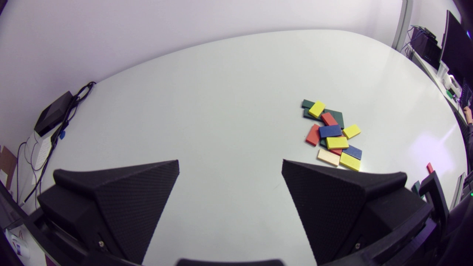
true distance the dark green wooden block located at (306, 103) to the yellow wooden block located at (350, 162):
145 millimeters
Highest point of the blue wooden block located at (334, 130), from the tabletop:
18 millimeters
